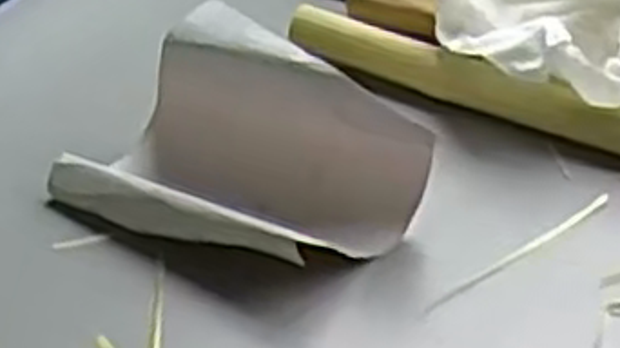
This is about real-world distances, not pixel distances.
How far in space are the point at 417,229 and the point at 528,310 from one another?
5.5 centimetres

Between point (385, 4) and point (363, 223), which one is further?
point (385, 4)

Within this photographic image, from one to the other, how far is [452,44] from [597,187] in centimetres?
8.4

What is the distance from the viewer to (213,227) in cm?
41.1

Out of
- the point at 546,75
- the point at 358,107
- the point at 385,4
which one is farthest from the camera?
the point at 385,4

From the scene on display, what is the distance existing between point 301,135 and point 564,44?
116 millimetres

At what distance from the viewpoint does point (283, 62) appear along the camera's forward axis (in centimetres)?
43.0

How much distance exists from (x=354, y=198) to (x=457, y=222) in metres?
0.04

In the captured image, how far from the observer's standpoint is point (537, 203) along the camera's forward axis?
1.491 feet

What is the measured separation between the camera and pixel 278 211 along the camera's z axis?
1.480 ft

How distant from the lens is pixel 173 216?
41.8 centimetres

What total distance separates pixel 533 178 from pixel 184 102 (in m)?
0.14

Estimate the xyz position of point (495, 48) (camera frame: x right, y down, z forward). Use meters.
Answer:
(0.073, -0.049, 0.474)

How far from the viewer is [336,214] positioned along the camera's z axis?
1.442ft

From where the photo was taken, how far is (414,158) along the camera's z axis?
426 millimetres

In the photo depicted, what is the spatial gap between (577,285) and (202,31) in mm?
163

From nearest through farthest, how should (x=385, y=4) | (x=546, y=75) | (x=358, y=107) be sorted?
(x=358, y=107), (x=546, y=75), (x=385, y=4)

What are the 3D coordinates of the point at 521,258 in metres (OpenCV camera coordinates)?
(0.074, 0.030, 0.429)

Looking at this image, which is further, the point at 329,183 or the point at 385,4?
the point at 385,4

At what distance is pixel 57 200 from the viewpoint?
17.55 inches

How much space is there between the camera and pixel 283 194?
0.45 m

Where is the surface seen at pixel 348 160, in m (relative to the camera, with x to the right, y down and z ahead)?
(0.014, -0.005, 0.430)

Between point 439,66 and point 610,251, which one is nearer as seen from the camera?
point 610,251
